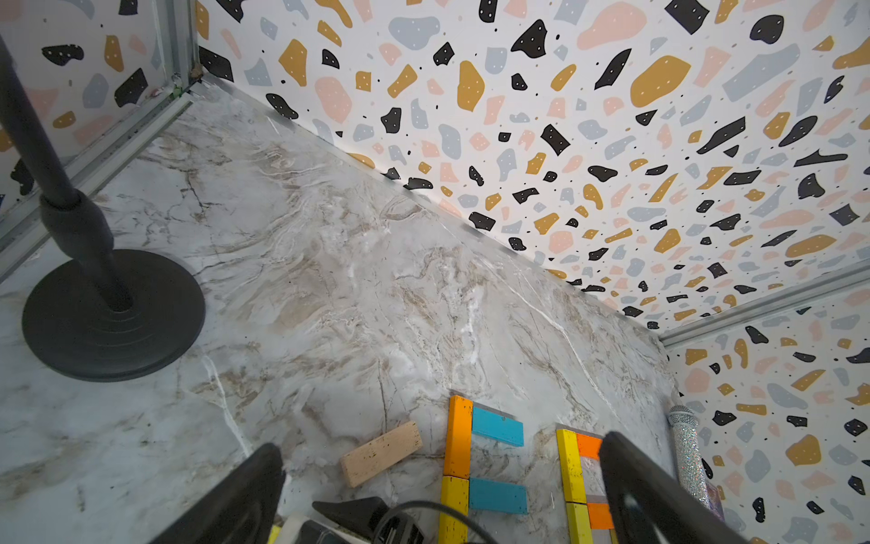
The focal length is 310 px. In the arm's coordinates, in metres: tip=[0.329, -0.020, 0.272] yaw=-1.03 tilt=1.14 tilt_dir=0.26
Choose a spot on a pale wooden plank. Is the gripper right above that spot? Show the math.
Pale wooden plank: at (381, 451)
Spot straight below the gripper: (284, 489)
Error right in the picture ≈ 0.087 m
Error up in the picture ≈ 0.032 m
Picture right, in the arm's axes = (cos(yaw), sin(yaw)) = (cos(-1.03), sin(-1.03)) = (0.515, -0.857)
Picture up, in the arm's axes = (-sin(yaw), cos(yaw)) = (0.857, 0.515)
Move = error right × picture right + error up × picture up = 0.087 × (0.515, -0.857) + 0.032 × (0.857, 0.515) = (0.072, -0.058) m
New position = tip + move = (0.329, -0.020) + (0.072, -0.058) = (0.401, -0.078) m
Length of the move = √(0.072² + (-0.058)²) = 0.092 m
Lined up (within 0.02 m)? 0.092 ≥ 0.02, so no
